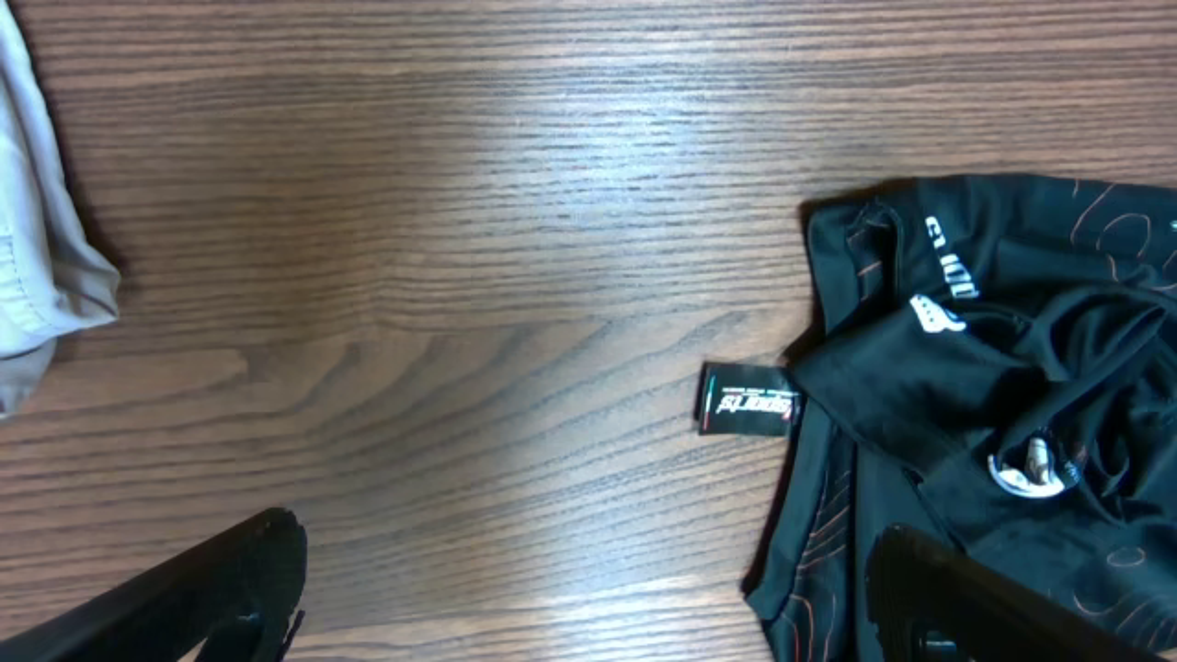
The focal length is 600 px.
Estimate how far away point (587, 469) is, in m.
0.24
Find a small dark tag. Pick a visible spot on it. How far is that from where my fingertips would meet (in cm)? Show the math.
Where the fingertips would meet: at (584, 544), depth: about 9.5 cm
Small dark tag: at (749, 398), depth: about 24.5 cm
Ahead = object depth - fingertip depth = 24.5 - 9.5 = 15.0 cm
Right of the fingertips: about 6.6 cm
Down from the fingertips: about -0.7 cm
Distance = sqrt(ahead^2 + right^2 + down^2) = sqrt(15.0^2 + 6.6^2 + (-0.7)^2) = 16.4 cm
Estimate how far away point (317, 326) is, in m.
0.21
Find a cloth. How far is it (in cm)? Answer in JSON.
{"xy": [59, 278], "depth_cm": 17.2}
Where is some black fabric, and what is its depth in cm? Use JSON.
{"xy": [1039, 256], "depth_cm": 23.7}
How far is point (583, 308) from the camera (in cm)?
22.7
